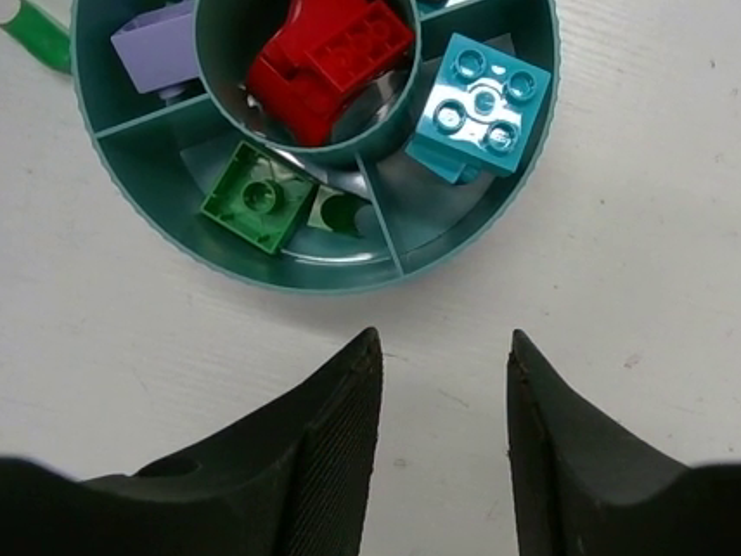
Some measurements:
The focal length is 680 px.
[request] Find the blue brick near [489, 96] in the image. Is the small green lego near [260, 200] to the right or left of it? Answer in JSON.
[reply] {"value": "left"}
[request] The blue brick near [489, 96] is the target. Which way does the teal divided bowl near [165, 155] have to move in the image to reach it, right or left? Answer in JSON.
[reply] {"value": "right"}
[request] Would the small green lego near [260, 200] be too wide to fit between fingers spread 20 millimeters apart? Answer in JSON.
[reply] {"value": true}
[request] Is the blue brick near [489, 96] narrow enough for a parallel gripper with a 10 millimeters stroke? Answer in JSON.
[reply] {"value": false}
